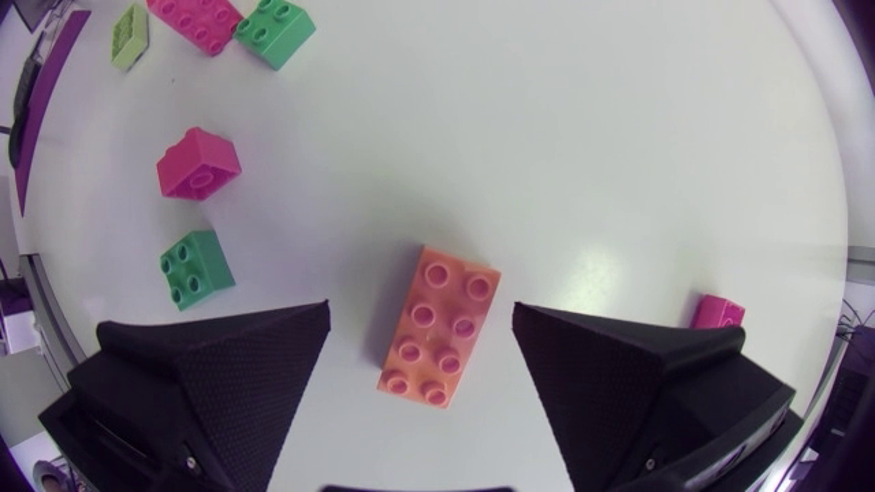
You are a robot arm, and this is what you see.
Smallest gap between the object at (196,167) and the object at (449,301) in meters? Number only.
0.094
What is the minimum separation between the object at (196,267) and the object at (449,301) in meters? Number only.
0.082
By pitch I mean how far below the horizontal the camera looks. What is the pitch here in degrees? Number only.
86
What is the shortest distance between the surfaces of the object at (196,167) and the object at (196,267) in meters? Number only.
0.016
